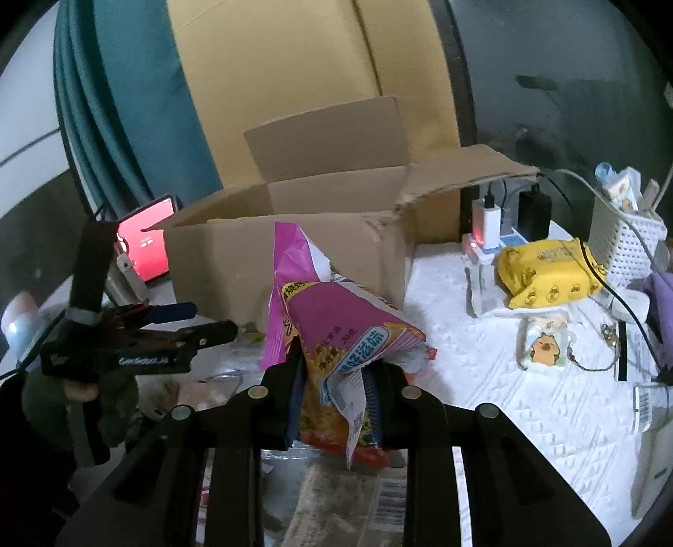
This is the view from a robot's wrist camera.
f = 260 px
Question: Point to the crinkly purple foil snack bag.
Answer: column 336, row 332

Question: How far does the camera sit from pixel column 540, row 317?
Answer: The camera is 0.204 metres from pixel column 540, row 317.

Question: How far into the scene is the open corrugated cardboard box at column 238, row 263, counting from the camera?
Answer: Depth: 0.221 metres.

